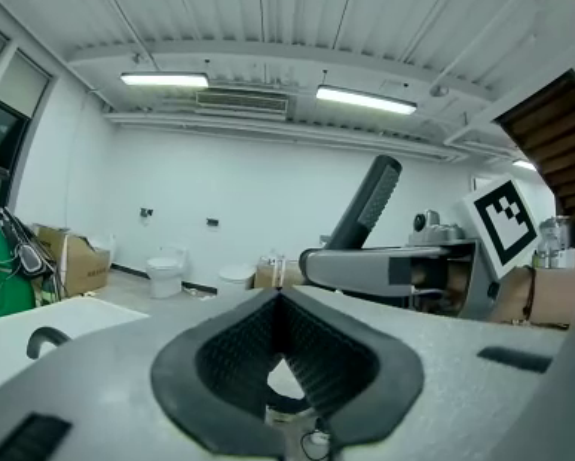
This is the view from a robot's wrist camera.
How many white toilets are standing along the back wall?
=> Two
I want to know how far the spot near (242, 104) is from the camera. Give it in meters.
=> 2.74 metres
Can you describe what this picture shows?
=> A wide-angle view from a gripper with dark textured fingers shows a white-walled room with toilets by the far wall, cardboard boxes, a grey mechanical device and a black-and-white square marker on the right.
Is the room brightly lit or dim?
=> Brightly lit
